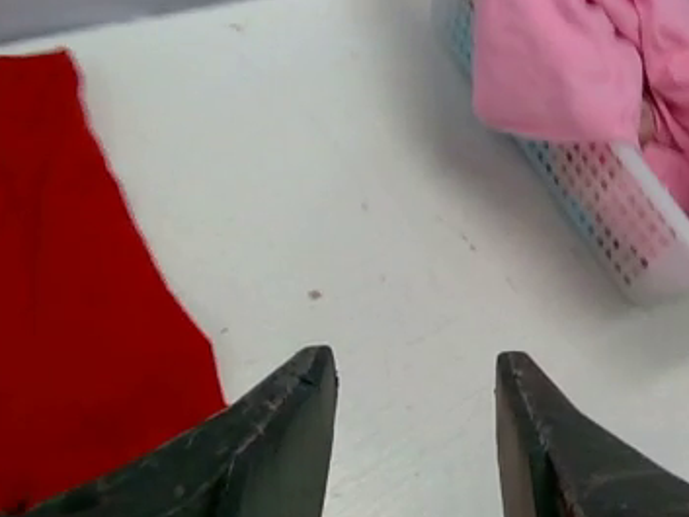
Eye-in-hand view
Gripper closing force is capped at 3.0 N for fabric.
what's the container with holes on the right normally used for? holding or carrying items
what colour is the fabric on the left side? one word Red
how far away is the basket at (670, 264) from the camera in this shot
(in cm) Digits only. 42.9
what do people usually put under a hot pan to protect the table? a trivet
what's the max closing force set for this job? The closing force is capped at 3.0 N.
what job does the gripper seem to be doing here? It seems to be sorting cloth items on a table, probably into the basket.
